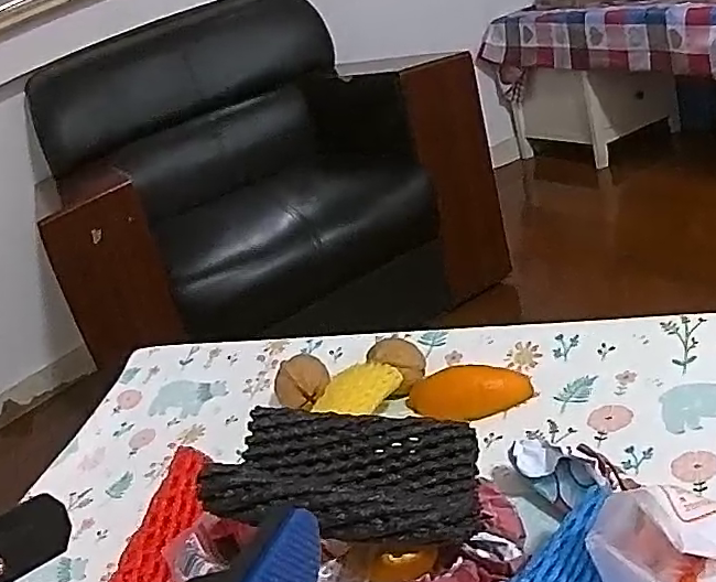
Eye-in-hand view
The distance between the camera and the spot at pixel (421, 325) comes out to 1.40 m.
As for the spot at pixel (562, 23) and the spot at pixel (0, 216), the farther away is the spot at pixel (562, 23).
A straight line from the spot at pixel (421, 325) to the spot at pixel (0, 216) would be 1.14 m long.
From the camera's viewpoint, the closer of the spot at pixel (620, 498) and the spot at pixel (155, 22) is the spot at pixel (620, 498).
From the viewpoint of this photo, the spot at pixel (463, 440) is 0.26 m away.
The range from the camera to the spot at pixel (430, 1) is 2.03 m.
